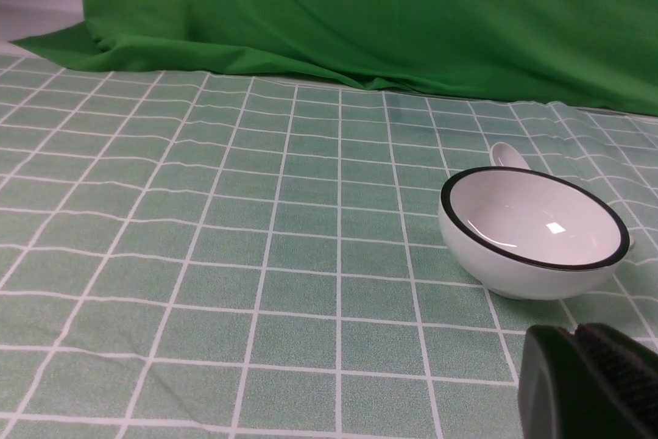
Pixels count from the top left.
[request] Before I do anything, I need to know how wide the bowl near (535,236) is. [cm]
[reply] About 11.2 cm, judging by the image.
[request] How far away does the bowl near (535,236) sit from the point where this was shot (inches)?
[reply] The depth is 14.5 in.
